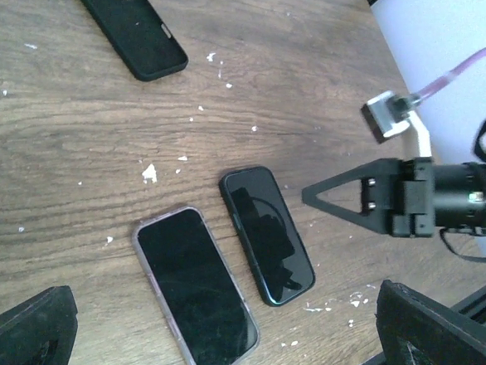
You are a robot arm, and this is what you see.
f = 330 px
### Is the phone near 212,324 located at a straight-line distance greater than 0.093 metres from the gripper's fingertips?
[A] No
[B] Yes
B

### Keeping the camera still, which direction would the black case near 131,23 have to move to be centred left-to-right in the image? Choose left or right.
[A] right
[B] left
A

### Would a 0.6 metres advance of the gripper push its fingertips past the spot where they're even with the black case near 131,23?
[A] No
[B] Yes
B

